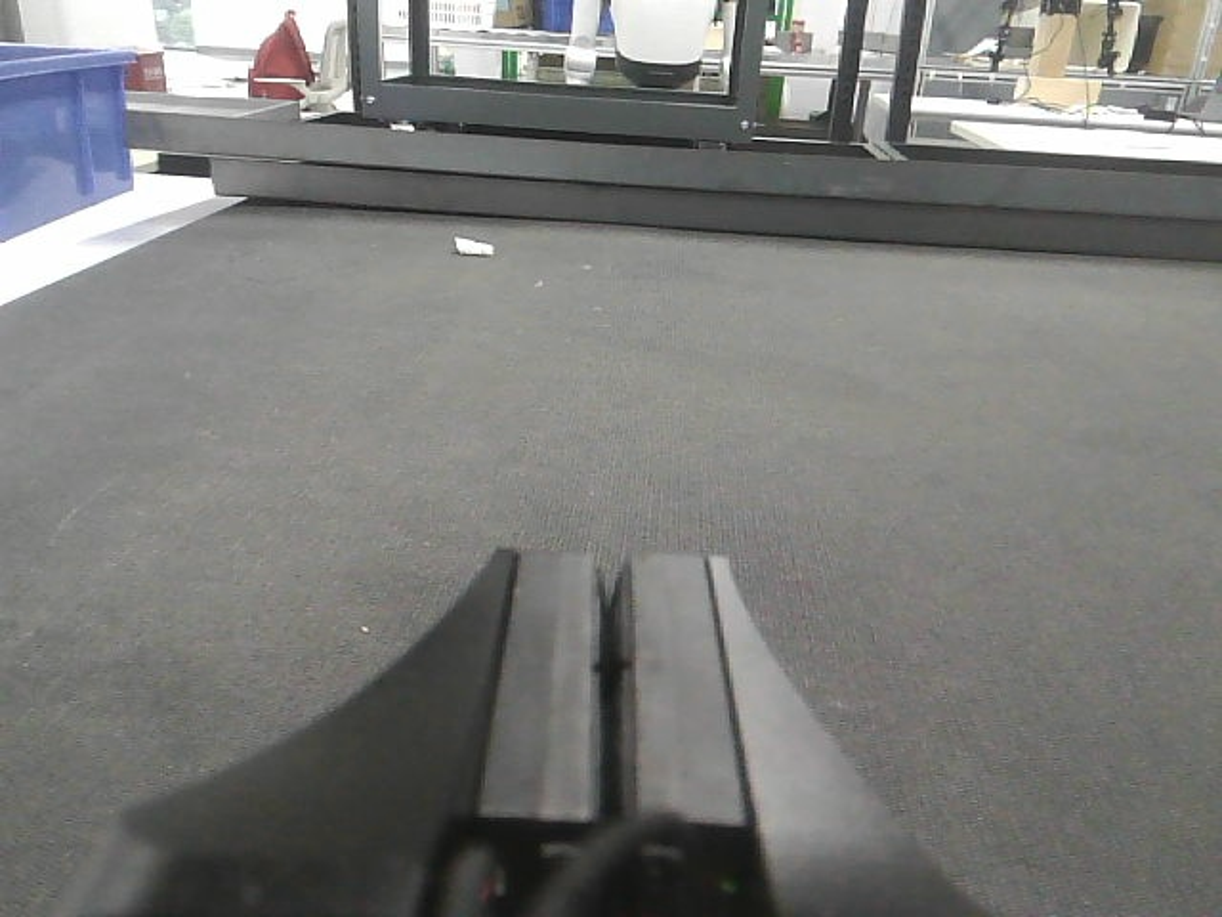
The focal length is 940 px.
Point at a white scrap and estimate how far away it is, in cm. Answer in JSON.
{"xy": [472, 247], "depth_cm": 84.9}
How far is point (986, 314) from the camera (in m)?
0.750
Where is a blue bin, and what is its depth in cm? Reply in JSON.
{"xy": [58, 134], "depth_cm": 85.7}
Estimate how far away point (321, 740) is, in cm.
7.7
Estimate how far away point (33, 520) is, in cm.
39.9
